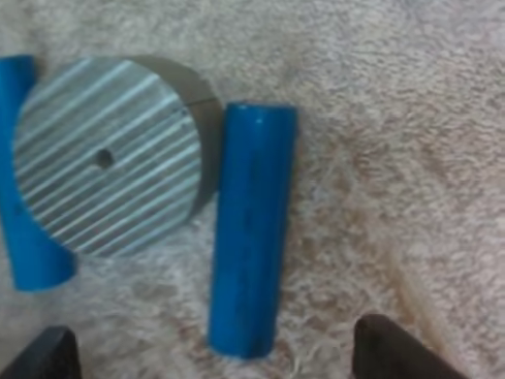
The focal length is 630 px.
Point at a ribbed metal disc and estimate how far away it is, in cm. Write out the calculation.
Position in the image: (108, 149)
Edge pixels: (58, 73), (156, 238)
Apparent size = √((156 - 58)² + (238 - 73)²) = 192 px
Real size ≈ 4.6 cm
Depth = focal length · real size / apparent size = 630 · 4.6 / 192 = 15.1 cm
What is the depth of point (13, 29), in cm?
18.2
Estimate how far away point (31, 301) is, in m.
0.196
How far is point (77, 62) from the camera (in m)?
0.148
